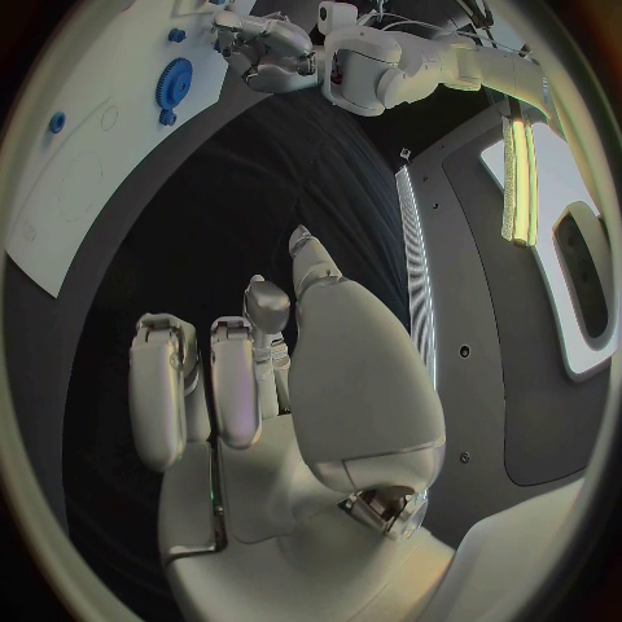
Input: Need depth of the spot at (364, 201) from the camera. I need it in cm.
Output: Estimated at 134.1 centimetres.
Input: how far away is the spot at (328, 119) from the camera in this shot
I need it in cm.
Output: Close to 136.8 centimetres.
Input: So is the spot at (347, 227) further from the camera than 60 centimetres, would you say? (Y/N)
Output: Y
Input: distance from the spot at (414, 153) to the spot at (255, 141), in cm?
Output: It comes to 285.4 centimetres.
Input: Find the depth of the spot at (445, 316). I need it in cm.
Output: Approximately 119.3 centimetres.
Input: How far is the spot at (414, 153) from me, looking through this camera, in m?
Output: 2.140 metres from the camera.
